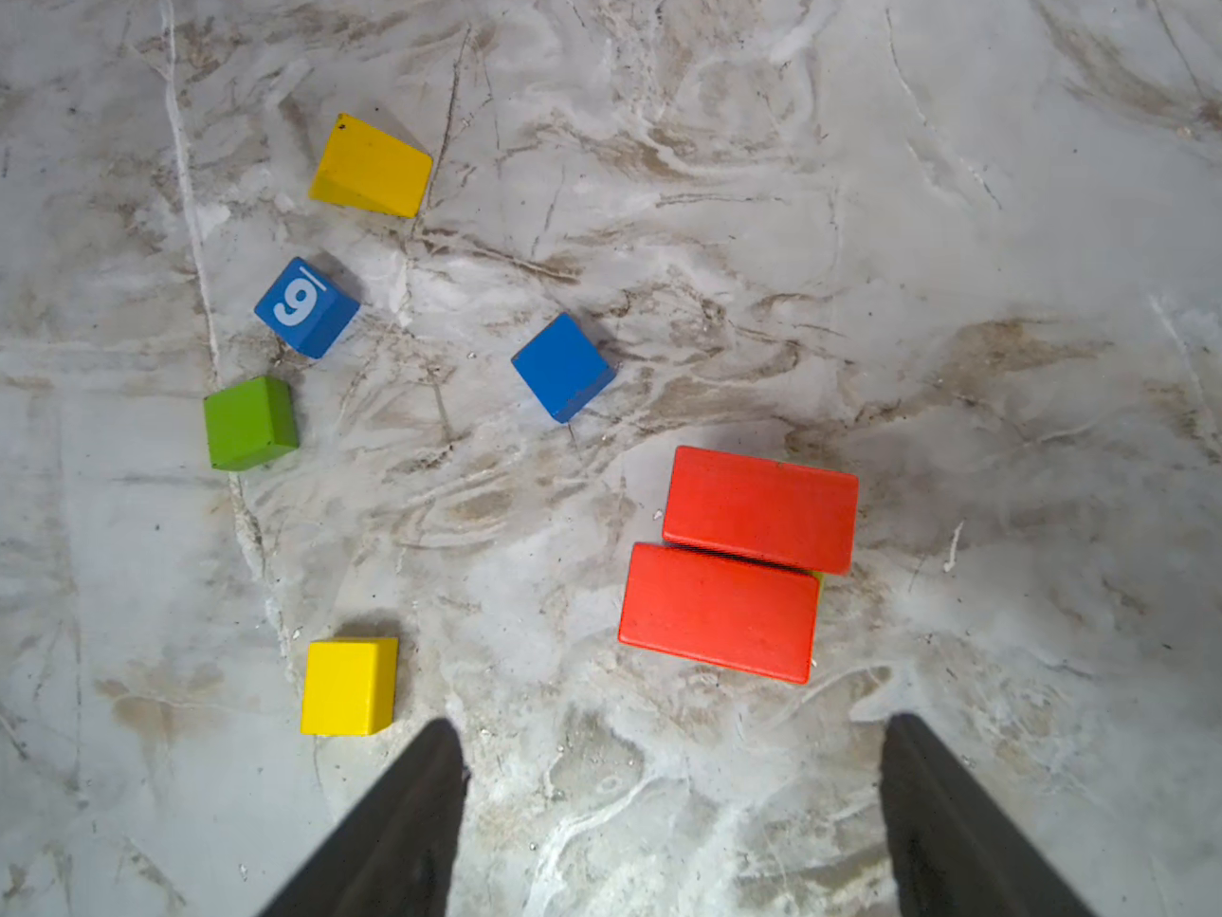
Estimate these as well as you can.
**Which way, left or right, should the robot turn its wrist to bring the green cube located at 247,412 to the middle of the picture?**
left

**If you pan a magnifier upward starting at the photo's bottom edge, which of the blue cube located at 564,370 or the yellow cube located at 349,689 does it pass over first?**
the yellow cube

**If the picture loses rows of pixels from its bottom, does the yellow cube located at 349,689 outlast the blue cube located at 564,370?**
no

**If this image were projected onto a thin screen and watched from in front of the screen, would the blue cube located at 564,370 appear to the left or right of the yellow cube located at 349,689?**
right

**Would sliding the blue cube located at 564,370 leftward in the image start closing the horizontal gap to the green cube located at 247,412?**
yes

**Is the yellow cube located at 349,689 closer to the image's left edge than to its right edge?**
yes

